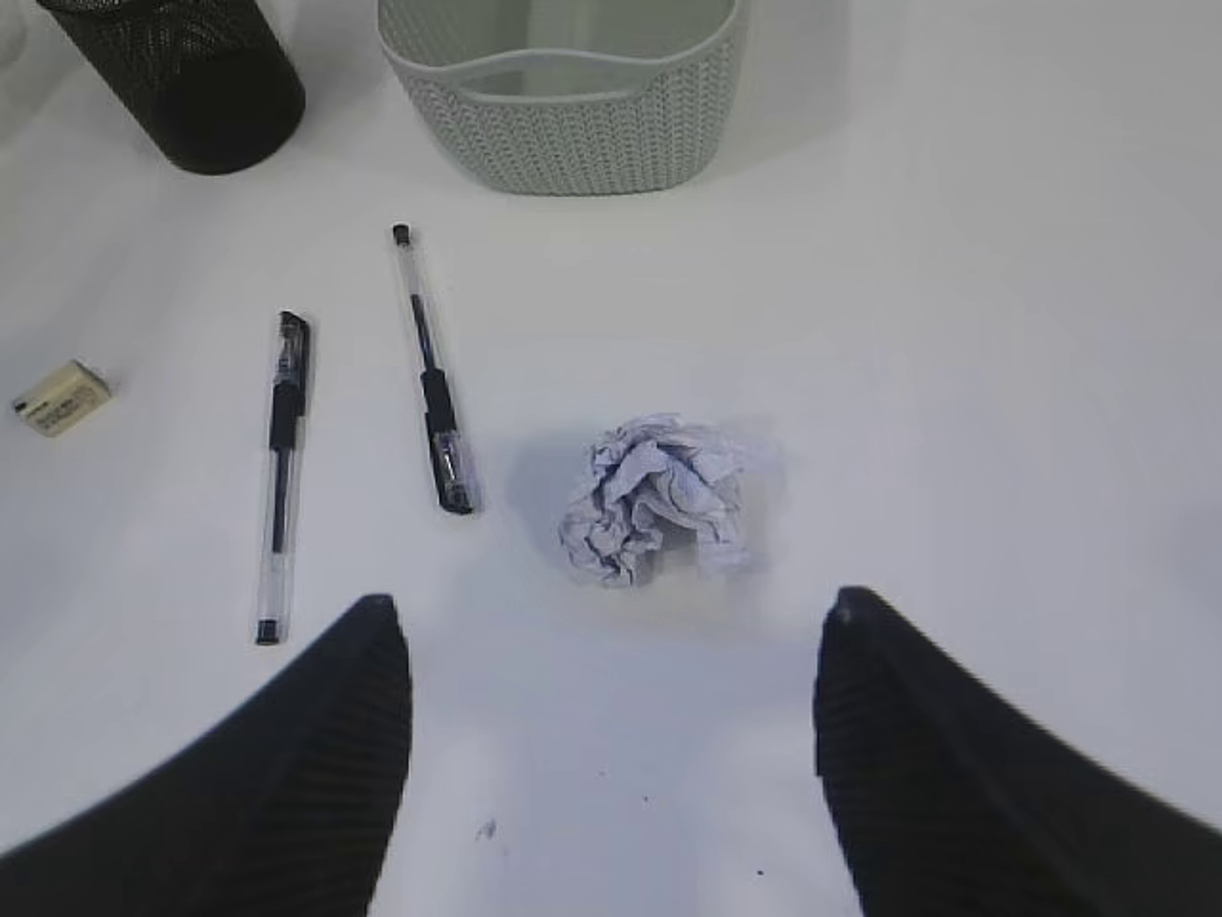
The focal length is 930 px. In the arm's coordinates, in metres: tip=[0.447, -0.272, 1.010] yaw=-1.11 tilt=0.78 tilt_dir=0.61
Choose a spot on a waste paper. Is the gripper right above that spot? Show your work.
Waste paper: at (655, 497)
Going straight down, the gripper lands at: (685, 704)
Gap right in the image ~ -0.007 m
Gap up in the image ~ 0.069 m
Image right, in the arm's axes = (cos(yaw), sin(yaw)) = (cos(-1.11), sin(-1.11)) = (0.445, -0.896)
Image up, in the arm's axes = (-sin(yaw), cos(yaw)) = (0.896, 0.445)
Move = gap right * image right + gap up * image up = -0.007 * (0.445, -0.896) + 0.069 * (0.896, 0.445) = (0.059, 0.037) m
New position = tip + move = (0.447, -0.272) + (0.059, 0.037) = (0.506, -0.235) m
Distance to move = sqrt(0.059**2 + 0.037**2) = 0.070 m
Lined up (within 0.02 m)? 0.070 >= 0.02, so no
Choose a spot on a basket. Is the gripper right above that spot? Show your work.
Basket: at (562, 113)
Going straight down, the gripper lands at: (685, 704)
Gap right in the image ~ -0.038 m
Gap up in the image ~ 0.222 m
Image right, in the arm's axes = (cos(yaw), sin(yaw)) = (cos(-1.11), sin(-1.11)) = (0.445, -0.896)
Image up, in the arm's axes = (-sin(yaw), cos(yaw)) = (0.896, 0.445)
Move = gap right * image right + gap up * image up = -0.038 * (0.445, -0.896) + 0.222 * (0.896, 0.445) = (0.182, 0.133) m
New position = tip + move = (0.447, -0.272) + (0.182, 0.133) = (0.629, -0.139) m
Distance to move = sqrt(0.182**2 + 0.133**2) = 0.225 m
Lined up (within 0.02 m)? 0.225 >= 0.02, so no
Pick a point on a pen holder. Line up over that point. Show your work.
Pen holder: at (184, 75)
Going straight down, the gripper lands at: (685, 704)
Gap right in the image ~ -0.215 m
Gap up in the image ~ 0.277 m
Image right, in the arm's axes = (cos(yaw), sin(yaw)) = (cos(-1.11), sin(-1.11)) = (0.445, -0.896)
Image up, in the arm's axes = (-sin(yaw), cos(yaw)) = (0.896, 0.445)
Move = gap right * image right + gap up * image up = -0.215 * (0.445, -0.896) + 0.277 * (0.896, 0.445) = (0.153, 0.316) m
New position = tip + move = (0.447, -0.272) + (0.153, 0.316) = (0.600, 0.044) m
Distance to move = sqrt(0.153**2 + 0.316**2) = 0.351 m
Already lined up (within 0.02 m)? 0.351 >= 0.02, so no
